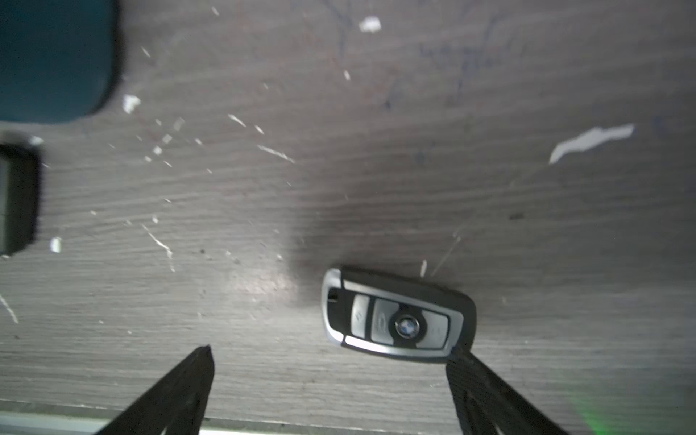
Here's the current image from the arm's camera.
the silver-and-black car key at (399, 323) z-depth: 12.0 cm.
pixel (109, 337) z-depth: 16.9 cm.
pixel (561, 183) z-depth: 11.2 cm.
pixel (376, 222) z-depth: 12.8 cm.
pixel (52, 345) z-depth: 18.0 cm.
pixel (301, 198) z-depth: 13.2 cm.
